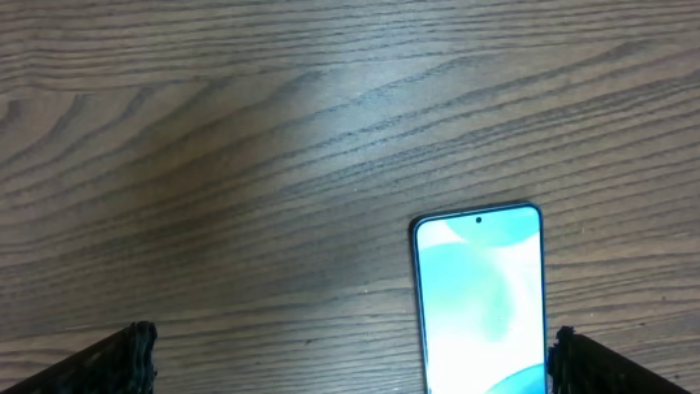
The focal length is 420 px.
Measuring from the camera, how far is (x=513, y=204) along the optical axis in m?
0.24

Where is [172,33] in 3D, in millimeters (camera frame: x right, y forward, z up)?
(-87, 209, 81)

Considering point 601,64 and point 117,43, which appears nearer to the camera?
point 117,43

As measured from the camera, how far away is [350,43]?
0.22 meters

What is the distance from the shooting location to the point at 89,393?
0.07m

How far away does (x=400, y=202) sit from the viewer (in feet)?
0.77

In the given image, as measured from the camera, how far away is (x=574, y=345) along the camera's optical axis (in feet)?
0.28

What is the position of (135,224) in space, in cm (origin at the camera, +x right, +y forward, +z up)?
(-11.2, 22.2, -1.4)

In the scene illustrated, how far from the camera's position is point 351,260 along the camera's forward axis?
0.24 m

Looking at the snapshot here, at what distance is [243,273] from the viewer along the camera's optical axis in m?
0.23

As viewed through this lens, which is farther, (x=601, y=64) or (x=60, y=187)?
(x=601, y=64)

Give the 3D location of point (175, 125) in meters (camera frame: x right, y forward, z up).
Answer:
(-0.089, 0.216, 0.036)

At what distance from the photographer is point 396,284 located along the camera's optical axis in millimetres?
243

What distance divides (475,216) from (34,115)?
231mm

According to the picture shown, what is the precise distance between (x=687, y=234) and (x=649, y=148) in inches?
2.52

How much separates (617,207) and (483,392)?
0.456 ft

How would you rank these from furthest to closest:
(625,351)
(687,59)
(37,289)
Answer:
(625,351), (687,59), (37,289)

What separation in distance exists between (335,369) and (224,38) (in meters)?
0.19

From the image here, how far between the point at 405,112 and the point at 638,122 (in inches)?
5.55

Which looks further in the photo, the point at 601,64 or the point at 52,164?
the point at 601,64

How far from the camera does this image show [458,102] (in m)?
0.23

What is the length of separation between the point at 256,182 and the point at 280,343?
0.09 m

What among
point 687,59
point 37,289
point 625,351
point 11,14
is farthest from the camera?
point 625,351
